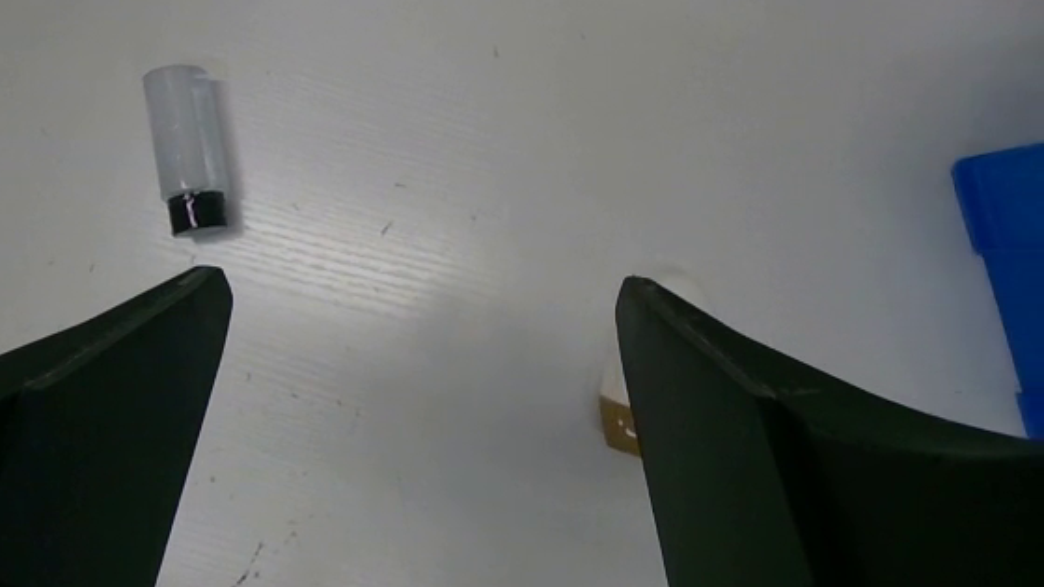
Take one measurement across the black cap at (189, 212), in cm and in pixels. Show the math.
Real size ≈ 2.8 cm
Edge pixels: (171, 216), (224, 206)
Size in pixels = √((224 − 171)² + (216 − 206)²) = 54 px
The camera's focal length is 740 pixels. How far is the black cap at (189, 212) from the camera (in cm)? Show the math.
Distance = focal length × real size ÷ size in pixels = 740 × 2.8 ÷ 54 = 38.4 cm
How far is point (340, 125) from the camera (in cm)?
42.1
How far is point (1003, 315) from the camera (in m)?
0.41
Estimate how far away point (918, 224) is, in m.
0.42
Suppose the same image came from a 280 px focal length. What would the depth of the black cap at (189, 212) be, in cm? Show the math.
Distance = focal length × real size ÷ size in pixels = 280 × 2.8 ÷ 54 = 14.5 cm
